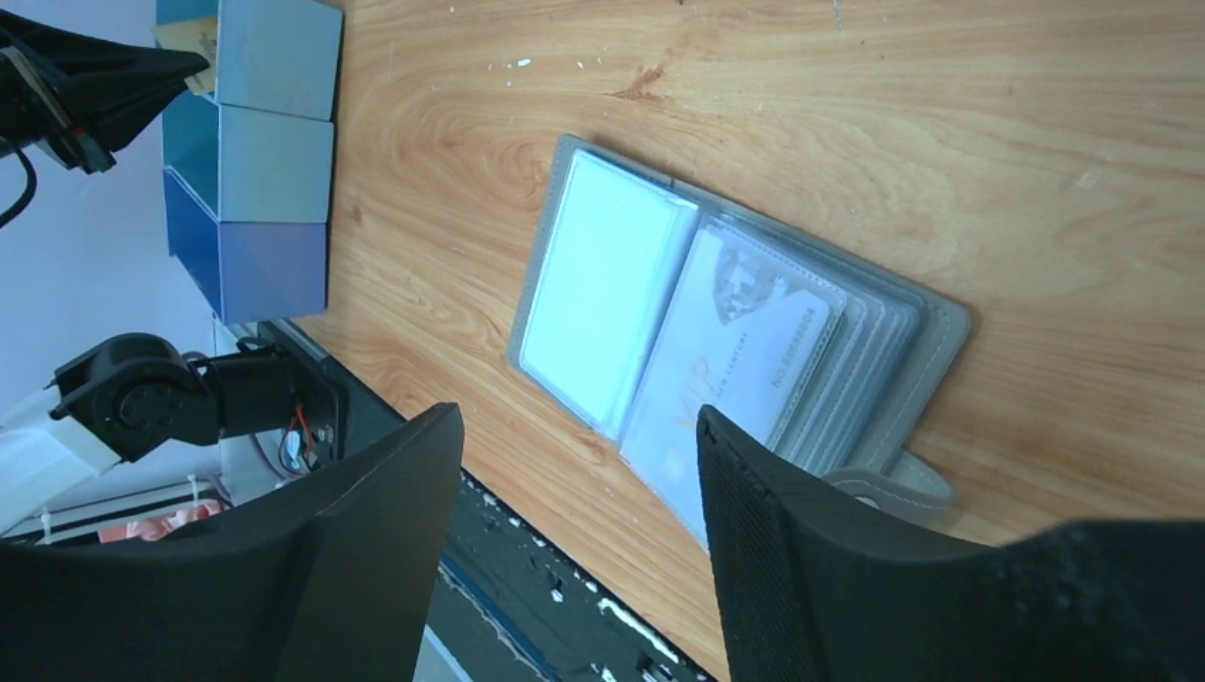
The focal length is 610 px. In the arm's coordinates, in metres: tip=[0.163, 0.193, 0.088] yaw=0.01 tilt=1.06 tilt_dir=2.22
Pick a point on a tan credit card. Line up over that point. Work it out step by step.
Tan credit card: at (189, 36)
Going straight down, the gripper lands at: (719, 389)
Gap right in the picture ≈ -0.386 m
Gap up in the picture ≈ 0.198 m
Picture right, in the arm's axes = (cos(yaw), sin(yaw)) = (cos(0.01), sin(0.01)) = (1.000, 0.010)
Picture up, in the arm's axes = (-sin(yaw), cos(yaw)) = (-0.010, 1.000)
Move = gap right × picture right + gap up × picture up = -0.386 × (1.000, 0.010) + 0.198 × (-0.010, 1.000) = (-0.388, 0.194) m
Goal = tip + move = (0.163, 0.193) + (-0.388, 0.194) = (-0.225, 0.387) m
Distance to move = √((-0.388)² + 0.194²) = 0.434 m
Lined up to begin with (within 0.02 m)? 0.434 ≥ 0.02, so no
